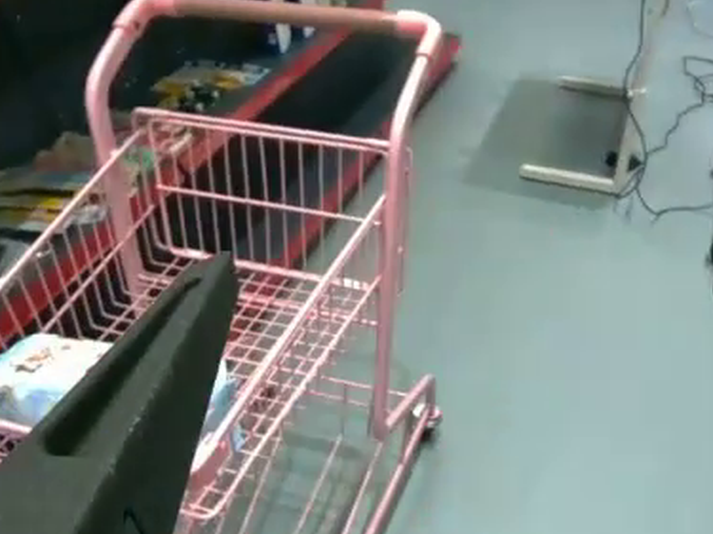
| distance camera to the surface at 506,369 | 1.41 metres |
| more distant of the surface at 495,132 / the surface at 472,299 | the surface at 495,132 |
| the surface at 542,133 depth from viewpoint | 2.09 metres |
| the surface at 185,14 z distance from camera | 0.86 metres |
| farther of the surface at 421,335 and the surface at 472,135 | the surface at 472,135 |
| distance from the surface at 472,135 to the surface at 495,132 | 0.08 metres |
